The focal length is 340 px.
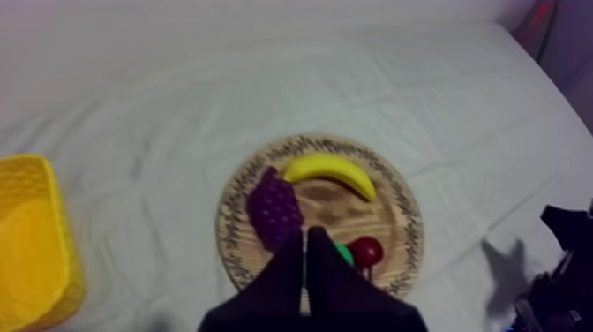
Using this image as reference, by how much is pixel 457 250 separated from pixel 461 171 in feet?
0.56

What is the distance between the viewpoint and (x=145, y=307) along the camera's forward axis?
0.41 m

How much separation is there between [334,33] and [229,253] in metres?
0.55

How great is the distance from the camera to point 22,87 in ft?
1.48

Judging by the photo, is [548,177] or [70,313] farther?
[548,177]

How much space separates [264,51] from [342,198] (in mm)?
353

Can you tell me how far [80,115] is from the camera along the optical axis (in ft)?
1.73

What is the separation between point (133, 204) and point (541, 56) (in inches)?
65.26

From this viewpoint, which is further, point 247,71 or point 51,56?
point 247,71

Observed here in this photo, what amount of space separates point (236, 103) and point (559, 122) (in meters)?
0.97

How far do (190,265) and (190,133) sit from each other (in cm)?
22.3

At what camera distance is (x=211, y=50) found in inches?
25.10

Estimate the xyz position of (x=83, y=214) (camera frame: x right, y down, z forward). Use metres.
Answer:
(-0.329, 0.070, 0.450)

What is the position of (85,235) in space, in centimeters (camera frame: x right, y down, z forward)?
(-31.8, 10.0, 43.6)

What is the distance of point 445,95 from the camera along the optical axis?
0.74 meters

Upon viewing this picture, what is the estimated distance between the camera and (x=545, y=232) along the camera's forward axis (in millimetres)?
610

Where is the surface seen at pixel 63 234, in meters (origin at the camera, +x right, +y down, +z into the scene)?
(-0.273, 0.077, 0.326)

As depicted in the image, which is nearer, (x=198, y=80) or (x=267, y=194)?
(x=267, y=194)

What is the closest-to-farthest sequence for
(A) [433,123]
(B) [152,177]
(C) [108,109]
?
(B) [152,177], (C) [108,109], (A) [433,123]

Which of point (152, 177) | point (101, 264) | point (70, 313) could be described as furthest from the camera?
point (152, 177)

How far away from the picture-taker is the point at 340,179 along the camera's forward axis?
0.55 metres

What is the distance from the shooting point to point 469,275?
525 mm

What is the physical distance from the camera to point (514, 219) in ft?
1.99
